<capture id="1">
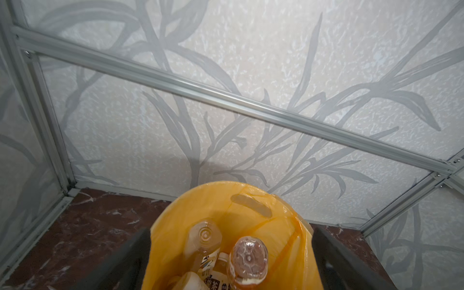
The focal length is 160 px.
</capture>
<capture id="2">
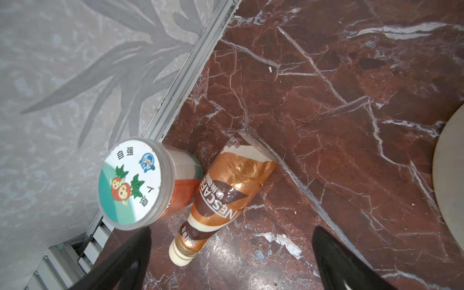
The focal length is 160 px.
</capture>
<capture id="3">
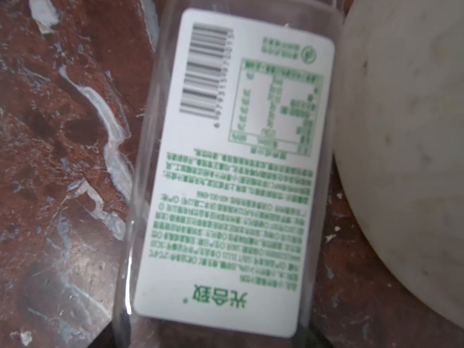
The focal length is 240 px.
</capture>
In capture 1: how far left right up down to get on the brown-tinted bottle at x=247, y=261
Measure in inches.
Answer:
1.0 to the right; 6.3 down
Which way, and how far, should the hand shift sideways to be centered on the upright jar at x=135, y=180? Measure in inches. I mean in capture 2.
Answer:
3.5 to the left
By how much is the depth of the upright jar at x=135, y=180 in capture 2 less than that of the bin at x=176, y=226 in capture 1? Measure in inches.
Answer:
4.6
